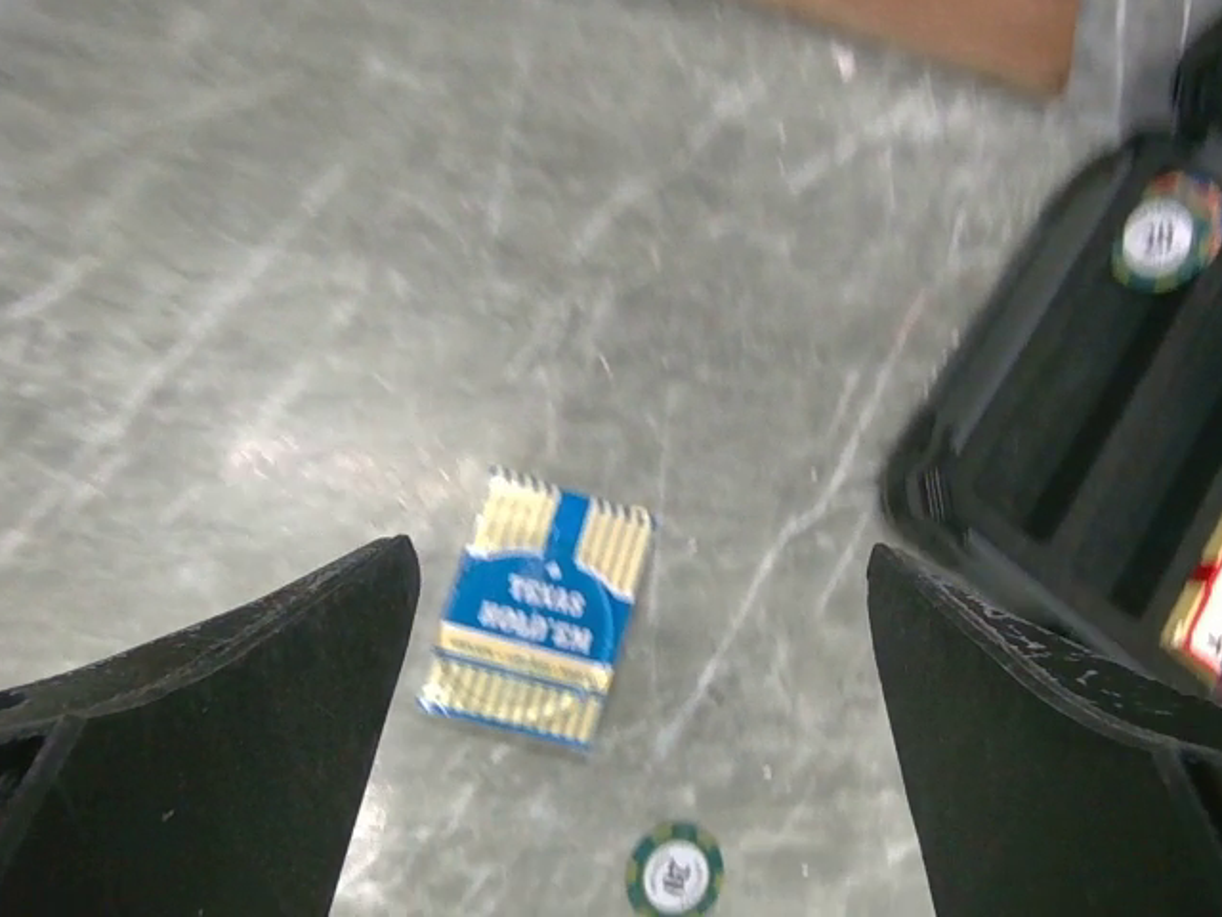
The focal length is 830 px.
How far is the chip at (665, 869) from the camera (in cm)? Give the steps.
Physical size ≈ 3.9 cm
Endpoints: (627, 869), (722, 869)
Size in the image = 722 − 627 = 95 px
Depth = focal length × physical size ÷ size in the image = 830 × 3.9 ÷ 95 = 34.1 cm
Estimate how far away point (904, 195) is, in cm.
37.8
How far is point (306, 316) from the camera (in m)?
0.311
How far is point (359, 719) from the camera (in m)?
0.123
